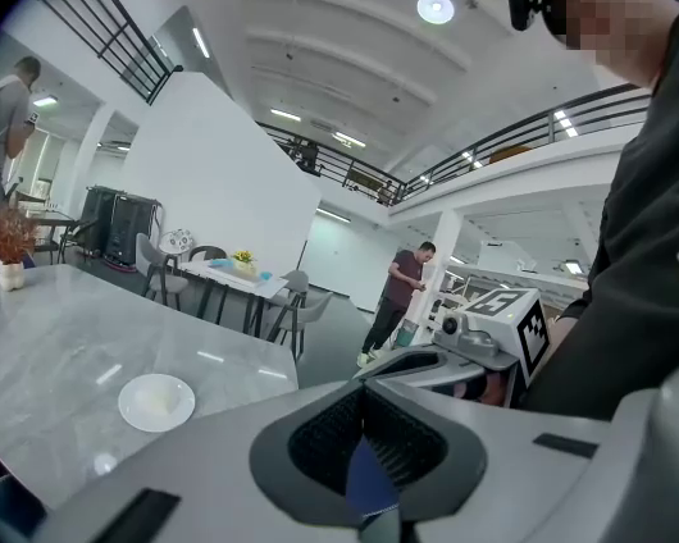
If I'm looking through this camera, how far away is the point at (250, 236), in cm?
Around 299.7 centimetres

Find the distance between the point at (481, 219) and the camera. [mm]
Around 2927 millimetres

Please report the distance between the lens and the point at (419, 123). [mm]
Around 4303 millimetres

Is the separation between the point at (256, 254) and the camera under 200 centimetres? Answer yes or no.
No

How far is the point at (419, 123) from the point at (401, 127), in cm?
Around 82.0 centimetres

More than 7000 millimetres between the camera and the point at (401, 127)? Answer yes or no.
No

